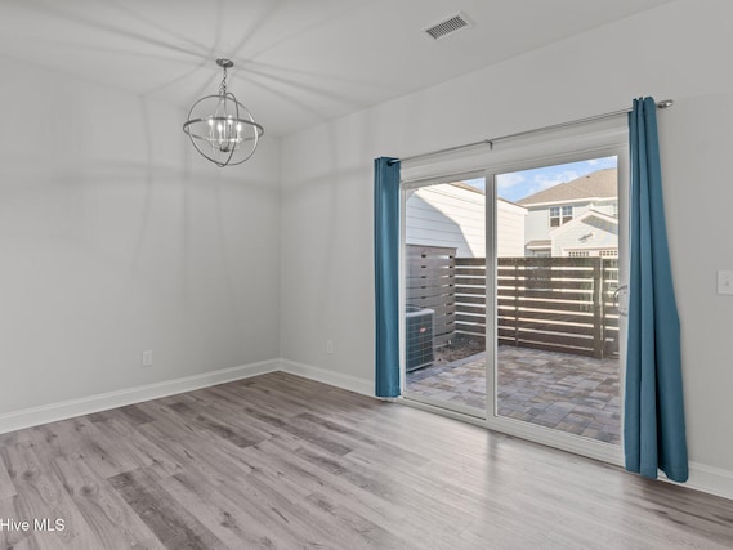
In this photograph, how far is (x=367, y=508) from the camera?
2143 mm

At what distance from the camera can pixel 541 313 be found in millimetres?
3081

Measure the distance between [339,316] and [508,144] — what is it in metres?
2.28

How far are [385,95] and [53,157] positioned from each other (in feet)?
9.16

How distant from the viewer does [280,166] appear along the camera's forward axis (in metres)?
4.94

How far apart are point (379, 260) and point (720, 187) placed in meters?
2.38

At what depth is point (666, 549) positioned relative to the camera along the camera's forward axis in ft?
6.03

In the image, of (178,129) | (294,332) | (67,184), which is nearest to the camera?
(67,184)

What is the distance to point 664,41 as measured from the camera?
2.46m

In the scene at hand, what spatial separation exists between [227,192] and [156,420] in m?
2.34

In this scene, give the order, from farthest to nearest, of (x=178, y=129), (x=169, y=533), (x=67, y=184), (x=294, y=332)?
(x=294, y=332) > (x=178, y=129) > (x=67, y=184) > (x=169, y=533)

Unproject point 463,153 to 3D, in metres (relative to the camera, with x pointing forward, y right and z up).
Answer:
(3.36, 0.77, 0.97)

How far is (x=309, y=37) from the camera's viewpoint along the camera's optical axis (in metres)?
2.83

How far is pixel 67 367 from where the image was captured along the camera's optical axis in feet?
11.1

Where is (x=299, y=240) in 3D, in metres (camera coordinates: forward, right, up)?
(4.73, -0.76, 0.40)

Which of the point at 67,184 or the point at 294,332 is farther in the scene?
the point at 294,332

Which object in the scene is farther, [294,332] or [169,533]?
[294,332]

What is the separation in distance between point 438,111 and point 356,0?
128cm

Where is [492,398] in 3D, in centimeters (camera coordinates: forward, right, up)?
(323, 97, -95)

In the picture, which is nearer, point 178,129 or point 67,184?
point 67,184

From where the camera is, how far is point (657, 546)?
6.09ft

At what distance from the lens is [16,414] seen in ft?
10.2

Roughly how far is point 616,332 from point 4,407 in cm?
437
